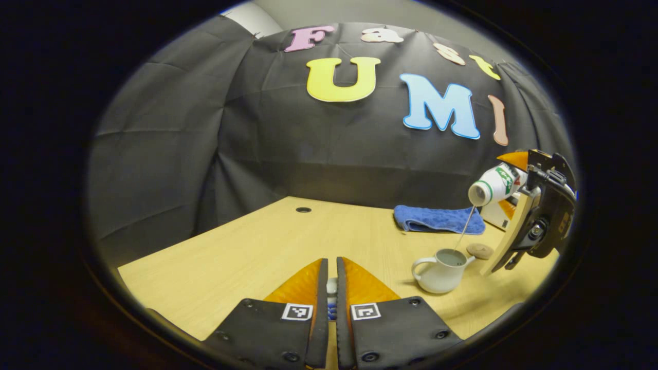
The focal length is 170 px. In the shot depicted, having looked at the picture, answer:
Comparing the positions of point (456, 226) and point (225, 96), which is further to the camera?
point (225, 96)

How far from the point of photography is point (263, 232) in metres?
0.409

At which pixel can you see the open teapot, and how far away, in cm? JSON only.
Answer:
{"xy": [441, 269], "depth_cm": 18.7}

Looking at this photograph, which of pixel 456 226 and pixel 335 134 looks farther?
pixel 335 134

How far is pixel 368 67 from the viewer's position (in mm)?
585

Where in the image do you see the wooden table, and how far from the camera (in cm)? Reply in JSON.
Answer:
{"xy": [247, 252], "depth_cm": 29.6}

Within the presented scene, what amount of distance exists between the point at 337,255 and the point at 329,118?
612mm

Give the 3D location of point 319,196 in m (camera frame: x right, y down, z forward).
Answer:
(-0.065, 0.039, 0.790)

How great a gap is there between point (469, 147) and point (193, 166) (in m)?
1.315

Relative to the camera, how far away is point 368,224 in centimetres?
53.6

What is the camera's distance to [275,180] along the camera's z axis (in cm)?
79.3

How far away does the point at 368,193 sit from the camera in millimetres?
726

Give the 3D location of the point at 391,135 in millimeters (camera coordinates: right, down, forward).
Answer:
(245, -255, 638)

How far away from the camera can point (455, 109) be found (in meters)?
0.519

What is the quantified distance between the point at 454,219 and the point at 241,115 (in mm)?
1095

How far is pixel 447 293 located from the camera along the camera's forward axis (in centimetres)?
17.6

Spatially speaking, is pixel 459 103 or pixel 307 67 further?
pixel 307 67

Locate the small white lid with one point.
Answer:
(332, 285)

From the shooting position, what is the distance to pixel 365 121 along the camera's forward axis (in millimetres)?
647

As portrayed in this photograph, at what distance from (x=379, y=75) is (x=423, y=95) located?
9.14 inches
